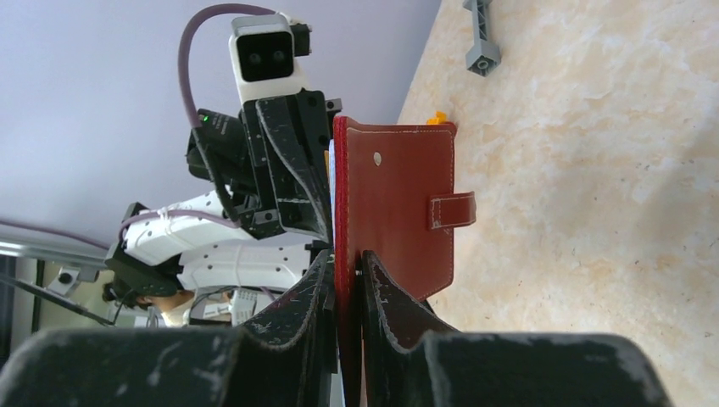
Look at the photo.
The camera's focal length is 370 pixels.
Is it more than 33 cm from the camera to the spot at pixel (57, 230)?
Yep.
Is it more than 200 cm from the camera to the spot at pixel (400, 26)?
Nope.
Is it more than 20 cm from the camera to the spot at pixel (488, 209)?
Yep.
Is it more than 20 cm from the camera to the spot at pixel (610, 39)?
Yep.
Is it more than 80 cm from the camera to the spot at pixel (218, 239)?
Nope.
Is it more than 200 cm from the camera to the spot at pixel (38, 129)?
Nope.
